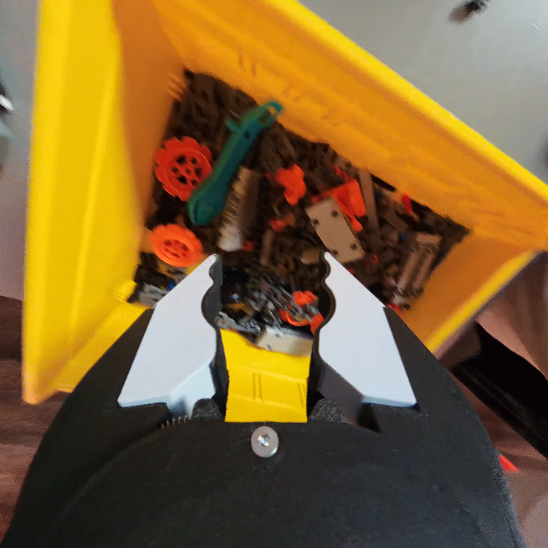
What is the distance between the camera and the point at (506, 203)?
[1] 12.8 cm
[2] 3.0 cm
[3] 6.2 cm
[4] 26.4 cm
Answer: 1
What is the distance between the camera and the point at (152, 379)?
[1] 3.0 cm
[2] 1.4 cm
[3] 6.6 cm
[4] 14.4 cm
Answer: 3
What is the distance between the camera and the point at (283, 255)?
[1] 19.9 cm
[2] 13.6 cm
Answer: 1
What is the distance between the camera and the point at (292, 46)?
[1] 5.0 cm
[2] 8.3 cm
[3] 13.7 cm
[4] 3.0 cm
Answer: 2
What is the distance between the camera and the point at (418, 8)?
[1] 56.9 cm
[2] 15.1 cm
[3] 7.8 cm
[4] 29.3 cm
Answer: 2
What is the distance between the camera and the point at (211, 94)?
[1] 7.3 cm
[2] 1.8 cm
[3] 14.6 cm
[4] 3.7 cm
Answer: 3
